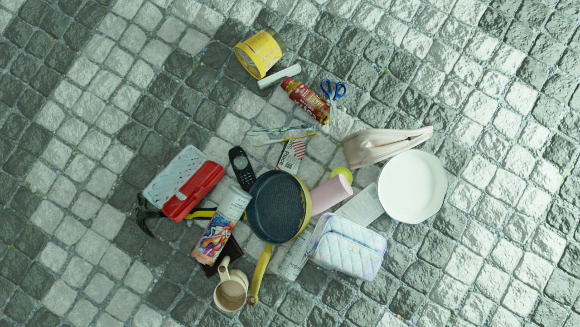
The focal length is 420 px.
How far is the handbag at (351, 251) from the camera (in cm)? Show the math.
Edge pixels: (312, 234), (381, 262)
True span across the view ≈ 19.8 cm
Span in pixels = √((381 − 312)² + (262 − 234)²) = 74 px
Depth = focal length × true span / span in pixels = 420 × 19.8 / 74 = 112.4 cm
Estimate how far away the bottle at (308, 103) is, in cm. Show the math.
Edge pixels: (283, 80), (329, 117)
True span across the view ≈ 17.2 cm
Span in pixels = √((329 − 283)² + (117 − 80)²) = 59 px
Depth = focal length × true span / span in pixels = 420 × 17.2 / 59 = 122.4 cm
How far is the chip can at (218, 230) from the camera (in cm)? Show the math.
Edge pixels: (242, 189), (200, 263)
True span across the view ≈ 22.9 cm
Span in pixels = √((242 − 200)² + (263 − 189)²) = 85 px
Depth = focal length × true span / span in pixels = 420 × 22.9 / 85 = 113.2 cm
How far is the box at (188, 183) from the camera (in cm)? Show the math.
Edge pixels: (206, 157), (157, 209)
True span across the view ≈ 19.9 cm
Span in pixels = √((206 − 157)² + (209 − 157)²) = 71 px
Depth = focal length × true span / span in pixels = 420 × 19.9 / 71 = 117.7 cm
